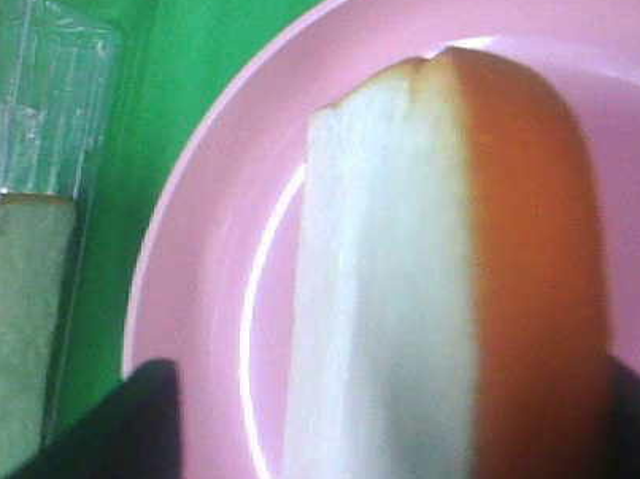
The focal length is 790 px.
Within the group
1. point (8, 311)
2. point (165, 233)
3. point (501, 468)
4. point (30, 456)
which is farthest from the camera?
point (30, 456)

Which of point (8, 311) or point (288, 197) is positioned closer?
point (288, 197)

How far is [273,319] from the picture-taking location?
234 millimetres

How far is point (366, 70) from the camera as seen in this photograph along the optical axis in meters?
0.22

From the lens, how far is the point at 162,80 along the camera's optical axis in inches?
10.61

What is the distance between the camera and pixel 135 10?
0.28 meters

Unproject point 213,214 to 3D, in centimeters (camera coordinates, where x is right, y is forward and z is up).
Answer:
(-3.1, 23.4, 0.7)

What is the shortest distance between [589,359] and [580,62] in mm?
119

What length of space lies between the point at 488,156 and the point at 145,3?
0.21 m

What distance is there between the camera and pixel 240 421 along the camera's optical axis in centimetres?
23.6

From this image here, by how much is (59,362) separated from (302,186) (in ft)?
0.38

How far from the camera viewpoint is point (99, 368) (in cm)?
27.7

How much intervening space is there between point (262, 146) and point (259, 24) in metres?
0.05

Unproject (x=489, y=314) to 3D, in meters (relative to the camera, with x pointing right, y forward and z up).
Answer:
(0.018, 0.086, -0.008)

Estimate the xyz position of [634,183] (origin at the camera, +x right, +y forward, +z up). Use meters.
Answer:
(0.071, 0.176, 0.013)

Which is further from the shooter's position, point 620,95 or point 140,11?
point 140,11

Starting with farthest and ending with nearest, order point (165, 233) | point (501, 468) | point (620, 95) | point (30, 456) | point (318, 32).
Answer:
point (30, 456), point (165, 233), point (318, 32), point (620, 95), point (501, 468)

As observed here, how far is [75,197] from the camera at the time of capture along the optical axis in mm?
282

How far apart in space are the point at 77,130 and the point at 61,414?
0.10m

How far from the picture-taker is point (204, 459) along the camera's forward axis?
0.766 feet

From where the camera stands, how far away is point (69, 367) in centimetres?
28.4

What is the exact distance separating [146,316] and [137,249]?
4.8 centimetres

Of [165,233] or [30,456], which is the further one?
[30,456]
